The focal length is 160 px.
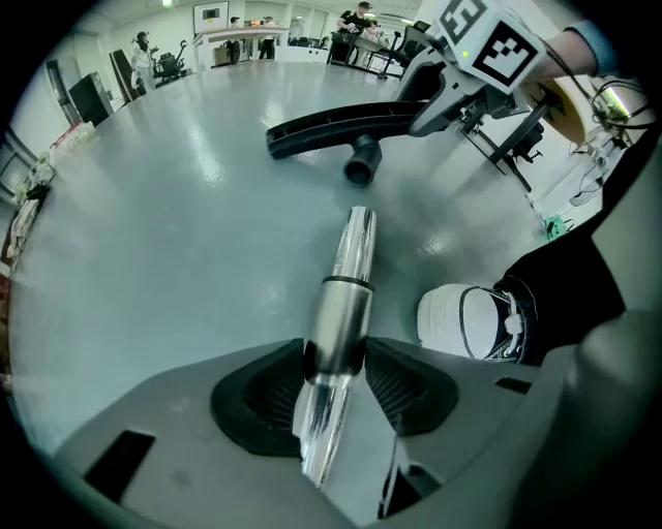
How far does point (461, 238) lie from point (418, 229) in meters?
0.09

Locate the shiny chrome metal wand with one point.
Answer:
(348, 289)

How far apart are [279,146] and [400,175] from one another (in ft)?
0.62

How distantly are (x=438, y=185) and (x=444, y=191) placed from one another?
1.6cm

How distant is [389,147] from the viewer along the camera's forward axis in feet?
0.76

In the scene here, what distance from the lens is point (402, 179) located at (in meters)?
0.22

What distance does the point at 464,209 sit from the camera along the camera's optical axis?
0.23 metres

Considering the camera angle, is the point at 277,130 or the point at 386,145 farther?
the point at 386,145

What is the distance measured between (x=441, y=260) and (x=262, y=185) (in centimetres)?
25.9

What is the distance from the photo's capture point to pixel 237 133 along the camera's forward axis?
0.647 ft

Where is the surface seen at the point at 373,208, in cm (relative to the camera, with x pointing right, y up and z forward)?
(5.3, 7.3, 19.4)

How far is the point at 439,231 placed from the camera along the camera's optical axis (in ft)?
0.67

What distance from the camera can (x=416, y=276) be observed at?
0.594 ft

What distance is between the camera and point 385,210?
0.20 metres

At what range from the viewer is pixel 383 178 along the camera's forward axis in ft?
0.69

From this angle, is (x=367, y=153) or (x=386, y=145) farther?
(x=386, y=145)

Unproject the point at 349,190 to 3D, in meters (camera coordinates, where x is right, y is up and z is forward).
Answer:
(0.021, 0.097, 0.196)
